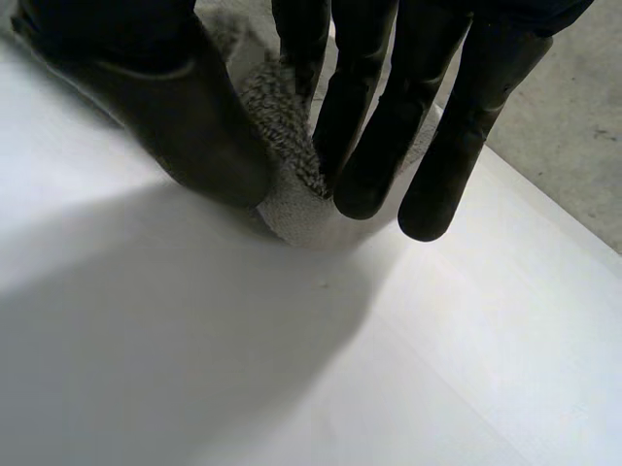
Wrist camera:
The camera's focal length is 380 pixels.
Prompt: Estimate the camera's range to the surface at 610,204. Use centimetres.
Response: 55.0cm

Prompt: Estimate the camera's range to the surface at 619,187. Use centimetres.
Response: 53.9cm

Prompt: Check whether the distance from the camera to the surface at 565,149 is below 70cm.
Response: yes

Prompt: What's the range from the camera to the surface at 539,144 (centimetres)?
Response: 57.0cm

Prompt: Work out how far the surface at 573,210 is from the camera's viewpoint. Use centimetres.
Response: 57.4cm

